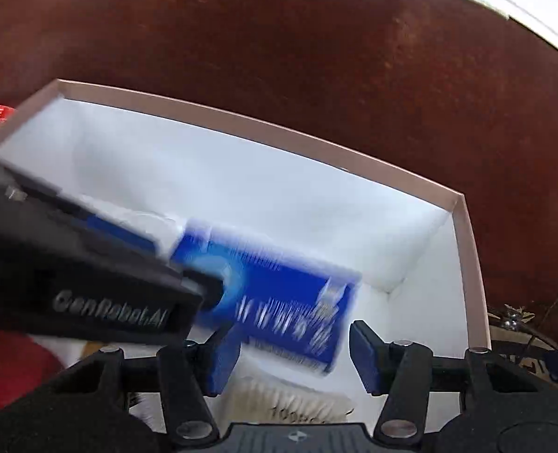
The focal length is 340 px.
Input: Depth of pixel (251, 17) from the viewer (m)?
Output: 0.178 metres.
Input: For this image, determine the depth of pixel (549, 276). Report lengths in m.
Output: 0.246 metres.
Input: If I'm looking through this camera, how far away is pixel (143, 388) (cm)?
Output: 8.1 centimetres.
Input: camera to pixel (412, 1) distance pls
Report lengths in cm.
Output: 15.3 centimetres.
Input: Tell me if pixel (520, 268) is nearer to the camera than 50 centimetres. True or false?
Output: True.
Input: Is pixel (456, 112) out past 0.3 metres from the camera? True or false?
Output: False.
